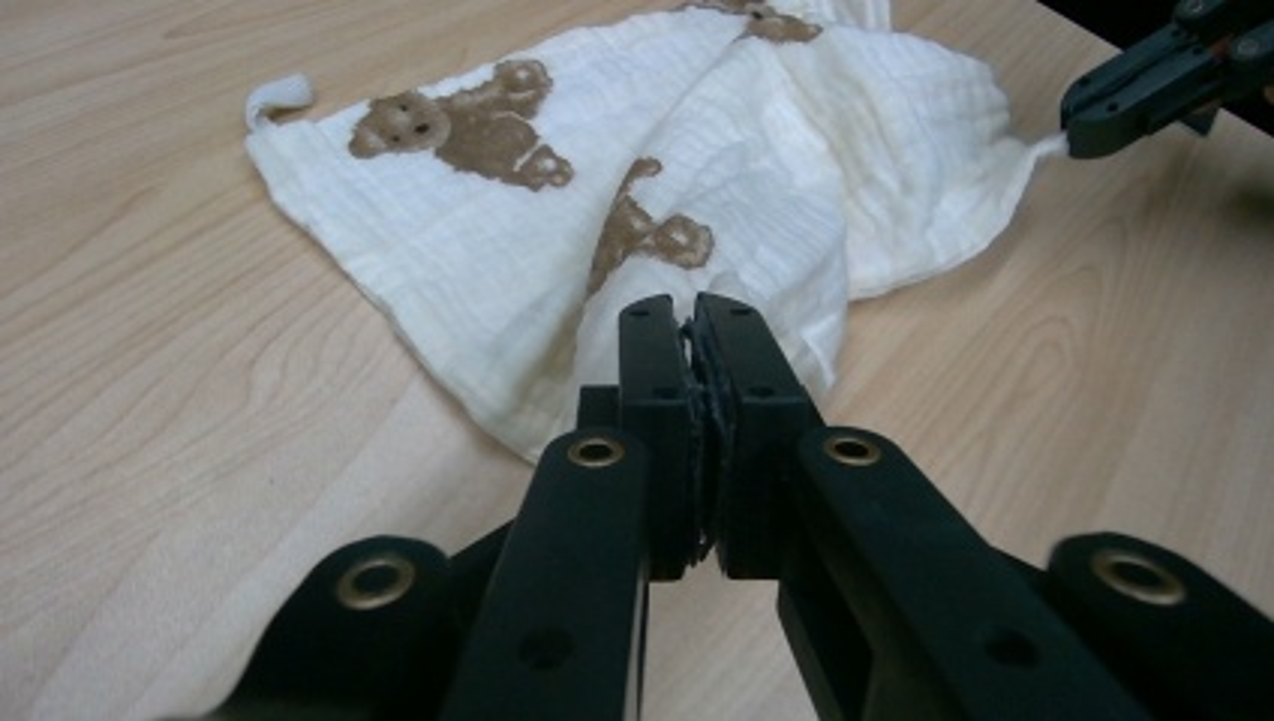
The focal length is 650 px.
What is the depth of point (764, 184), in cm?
21.4
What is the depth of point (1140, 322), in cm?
24.4
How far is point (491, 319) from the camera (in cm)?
19.2
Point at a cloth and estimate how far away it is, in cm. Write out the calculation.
Location: (755, 151)
Endpoints: (354, 279), (1060, 149)
Size in the image = √((1060 − 354)² + (279 − 149)²) = 718 px
Physical size ≈ 24.3 cm
Depth = focal length × physical size / size in the image = 650 × 24.3 / 718 = 22.0 cm
